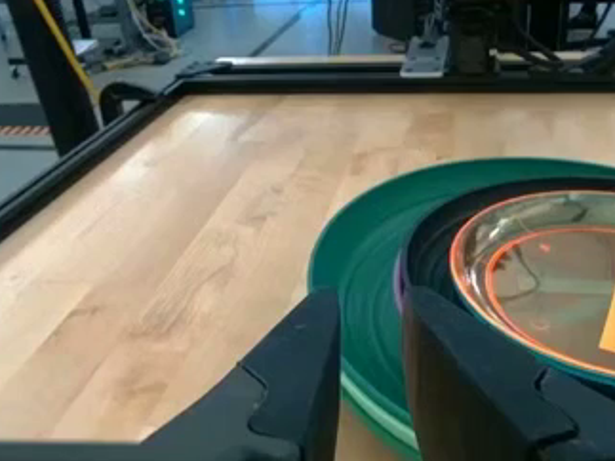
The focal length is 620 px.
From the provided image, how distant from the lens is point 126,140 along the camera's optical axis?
0.674 meters

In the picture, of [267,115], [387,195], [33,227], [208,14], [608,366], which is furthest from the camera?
[208,14]

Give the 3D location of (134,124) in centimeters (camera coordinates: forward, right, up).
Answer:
(69.2, -19.5, 11.9)

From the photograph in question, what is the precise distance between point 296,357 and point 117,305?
14.03 inches

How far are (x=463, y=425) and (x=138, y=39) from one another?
506.2 cm

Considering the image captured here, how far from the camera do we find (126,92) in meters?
0.739

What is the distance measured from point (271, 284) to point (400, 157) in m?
0.223

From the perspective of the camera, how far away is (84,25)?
4812 millimetres

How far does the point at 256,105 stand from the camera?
0.741 metres

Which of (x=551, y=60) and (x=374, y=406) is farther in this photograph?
(x=551, y=60)

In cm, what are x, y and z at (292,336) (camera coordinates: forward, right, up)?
(8.4, -0.2, -1.4)

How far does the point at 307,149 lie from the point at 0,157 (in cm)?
291.8

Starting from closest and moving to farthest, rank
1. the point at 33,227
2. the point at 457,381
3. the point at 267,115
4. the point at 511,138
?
1. the point at 457,381
2. the point at 33,227
3. the point at 511,138
4. the point at 267,115

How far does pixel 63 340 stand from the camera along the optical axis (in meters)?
0.381

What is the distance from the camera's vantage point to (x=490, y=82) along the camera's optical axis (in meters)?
0.709

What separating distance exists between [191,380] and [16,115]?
12.320 feet

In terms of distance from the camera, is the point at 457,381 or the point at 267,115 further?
the point at 267,115

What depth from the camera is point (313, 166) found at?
0.578m

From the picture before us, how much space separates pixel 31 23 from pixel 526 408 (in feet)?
5.226

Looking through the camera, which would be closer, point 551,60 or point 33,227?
point 33,227

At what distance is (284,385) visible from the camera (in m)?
0.069

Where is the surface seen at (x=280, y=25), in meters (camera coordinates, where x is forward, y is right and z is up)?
(4.965, -0.216, 1.661)

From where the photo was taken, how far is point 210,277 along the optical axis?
0.431 m
